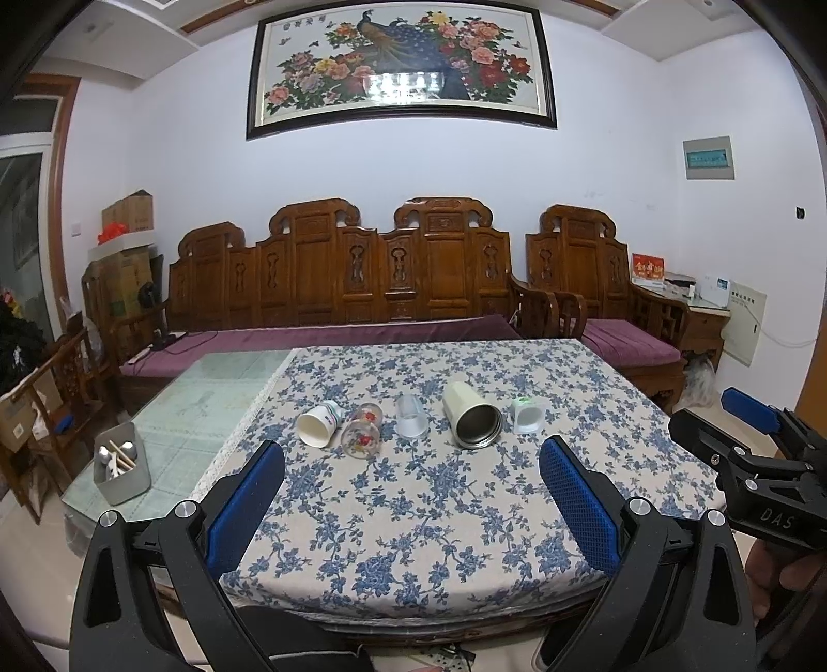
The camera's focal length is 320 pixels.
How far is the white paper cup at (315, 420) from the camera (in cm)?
57.9
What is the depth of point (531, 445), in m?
0.544
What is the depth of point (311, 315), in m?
1.653
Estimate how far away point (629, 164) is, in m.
1.419
